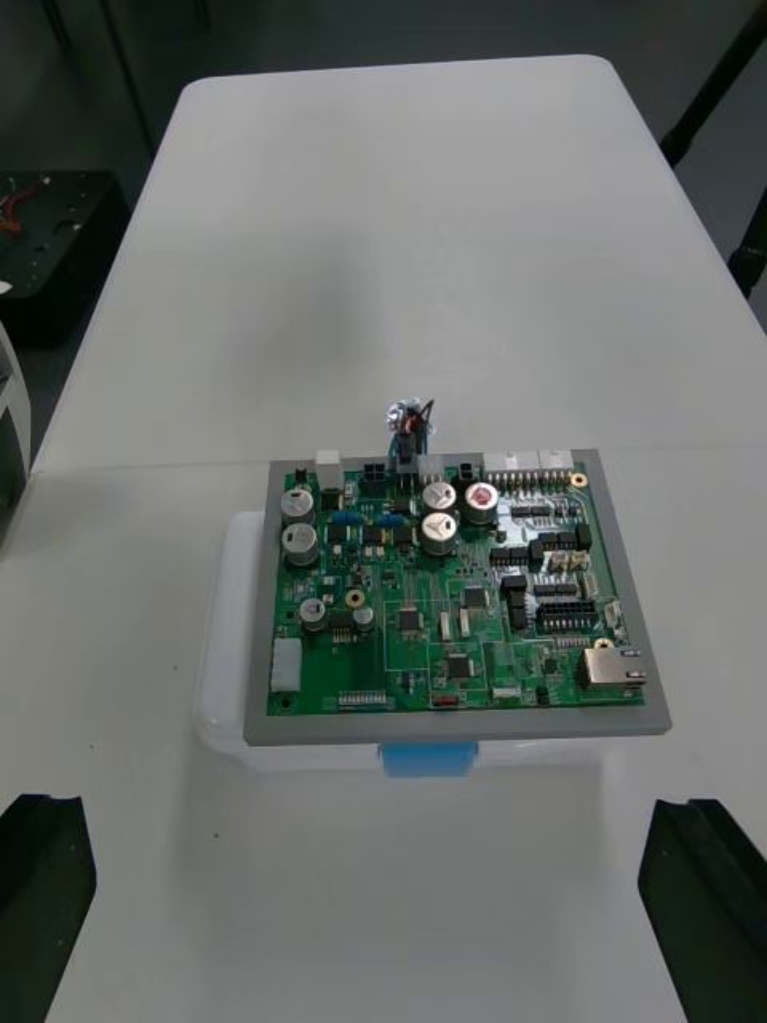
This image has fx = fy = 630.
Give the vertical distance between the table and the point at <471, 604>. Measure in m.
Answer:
Measured up from the table, the point at <471, 604> is at 0.140 m.
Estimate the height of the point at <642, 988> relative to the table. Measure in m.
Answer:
The point at <642, 988> is 0.000 m above the table.
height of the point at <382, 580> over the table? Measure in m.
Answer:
The point at <382, 580> is 0.139 m above the table.
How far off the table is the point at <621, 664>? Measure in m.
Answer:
Measured up from the table, the point at <621, 664> is at 0.150 m.
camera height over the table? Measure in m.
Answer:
The lens's height over the table is 0.422 m.
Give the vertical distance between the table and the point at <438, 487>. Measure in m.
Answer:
Measured up from the table, the point at <438, 487> is at 0.157 m.
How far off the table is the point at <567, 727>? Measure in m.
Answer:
The point at <567, 727> is 0.137 m above the table.
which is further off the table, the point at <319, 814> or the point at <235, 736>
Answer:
The one that's higher is the point at <235, 736>.
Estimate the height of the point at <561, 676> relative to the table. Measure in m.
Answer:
Relative to the table, the height of the point at <561, 676> is 0.138 m.
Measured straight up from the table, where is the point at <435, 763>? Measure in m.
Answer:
The point at <435, 763> is 0.077 m above the table.
